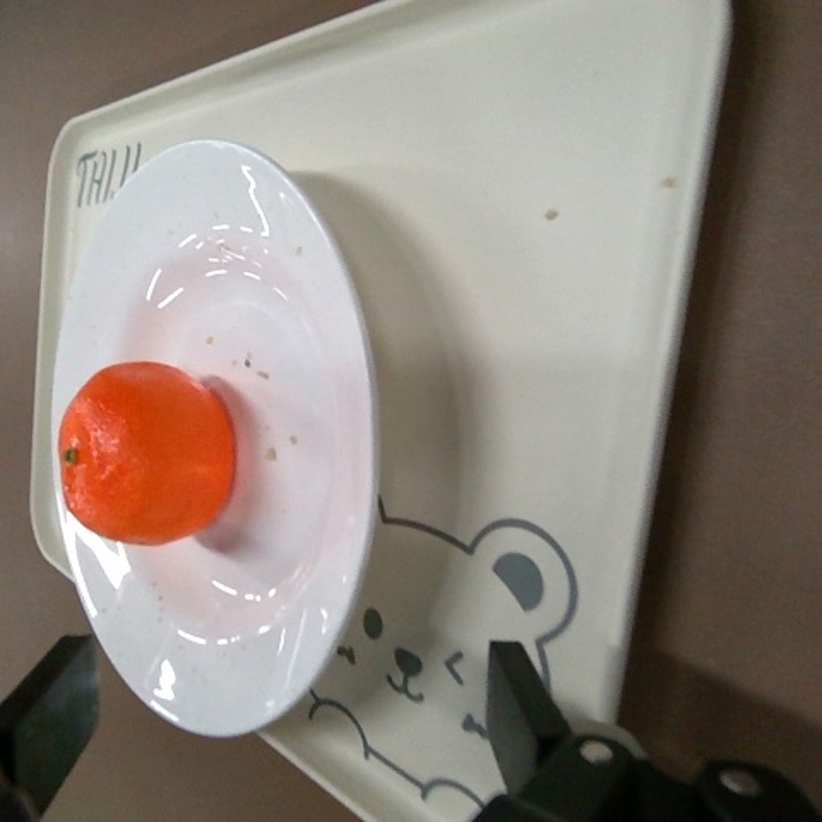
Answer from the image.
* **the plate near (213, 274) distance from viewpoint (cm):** 26
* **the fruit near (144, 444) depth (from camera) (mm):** 230
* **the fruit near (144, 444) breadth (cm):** 6
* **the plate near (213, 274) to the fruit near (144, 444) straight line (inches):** 3
